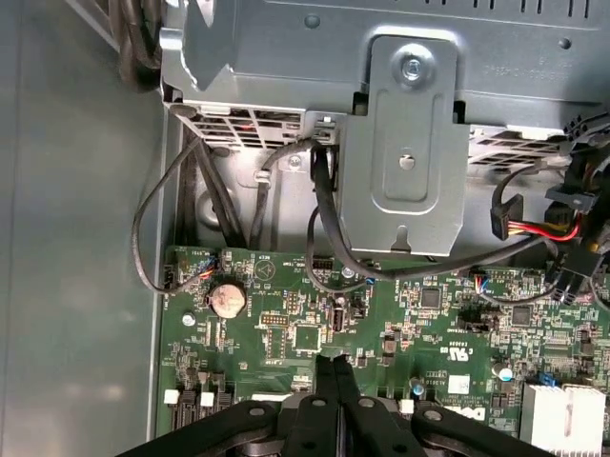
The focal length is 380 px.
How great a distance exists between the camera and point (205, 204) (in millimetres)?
245

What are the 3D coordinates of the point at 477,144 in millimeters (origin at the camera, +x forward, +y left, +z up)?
(182, -85, 44)

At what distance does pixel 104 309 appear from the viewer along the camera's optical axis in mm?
167

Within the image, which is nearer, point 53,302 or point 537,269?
point 53,302

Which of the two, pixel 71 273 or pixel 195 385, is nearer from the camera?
pixel 71 273

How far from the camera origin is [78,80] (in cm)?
13.8

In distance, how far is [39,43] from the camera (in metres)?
0.117

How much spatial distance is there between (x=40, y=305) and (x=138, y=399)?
112mm

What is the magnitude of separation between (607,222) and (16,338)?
8.58 inches

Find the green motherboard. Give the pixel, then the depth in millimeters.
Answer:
(286, 334), 233 millimeters

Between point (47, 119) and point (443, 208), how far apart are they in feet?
0.476

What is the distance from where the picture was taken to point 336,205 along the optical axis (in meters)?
0.158

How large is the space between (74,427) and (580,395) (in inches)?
10.84

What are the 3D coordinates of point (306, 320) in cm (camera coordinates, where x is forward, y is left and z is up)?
(23.3, -0.2, -5.2)

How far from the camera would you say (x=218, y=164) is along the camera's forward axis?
0.810ft

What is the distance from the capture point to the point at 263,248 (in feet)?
0.810

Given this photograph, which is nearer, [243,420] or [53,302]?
[243,420]

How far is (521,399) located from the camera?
0.238 metres
